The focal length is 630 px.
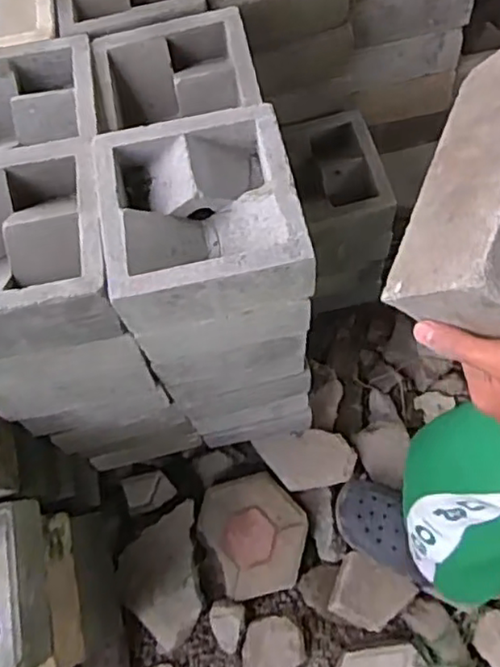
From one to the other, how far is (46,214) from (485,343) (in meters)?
0.447

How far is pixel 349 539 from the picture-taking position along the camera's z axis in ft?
3.703

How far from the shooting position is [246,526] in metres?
1.192

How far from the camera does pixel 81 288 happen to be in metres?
0.596

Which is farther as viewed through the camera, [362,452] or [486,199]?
[362,452]

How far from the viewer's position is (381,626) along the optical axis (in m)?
1.131

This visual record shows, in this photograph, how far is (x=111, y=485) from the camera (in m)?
1.209

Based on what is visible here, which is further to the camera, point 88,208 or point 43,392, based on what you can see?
point 43,392

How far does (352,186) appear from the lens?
1.030 m

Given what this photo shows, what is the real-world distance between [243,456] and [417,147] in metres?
0.696

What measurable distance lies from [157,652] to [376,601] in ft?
1.289

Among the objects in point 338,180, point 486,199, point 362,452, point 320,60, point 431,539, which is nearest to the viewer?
point 486,199

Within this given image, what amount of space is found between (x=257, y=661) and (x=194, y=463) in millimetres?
342

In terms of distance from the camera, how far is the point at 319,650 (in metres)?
1.149

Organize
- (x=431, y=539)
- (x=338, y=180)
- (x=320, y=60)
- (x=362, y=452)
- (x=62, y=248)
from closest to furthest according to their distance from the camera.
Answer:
(x=62, y=248)
(x=431, y=539)
(x=320, y=60)
(x=338, y=180)
(x=362, y=452)

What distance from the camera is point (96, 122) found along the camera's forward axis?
28.37 inches

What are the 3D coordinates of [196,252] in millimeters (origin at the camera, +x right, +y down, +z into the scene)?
(-56, -87, 659)

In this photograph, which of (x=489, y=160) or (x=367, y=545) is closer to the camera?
(x=489, y=160)

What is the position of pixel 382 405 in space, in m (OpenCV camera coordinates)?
(0.261, 0.136, 1.276)

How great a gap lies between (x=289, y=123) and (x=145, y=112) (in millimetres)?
347

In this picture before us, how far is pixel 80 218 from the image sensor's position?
0.626m

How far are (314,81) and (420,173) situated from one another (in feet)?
1.321

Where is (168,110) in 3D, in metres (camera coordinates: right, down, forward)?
(-0.104, -0.288, 0.784)
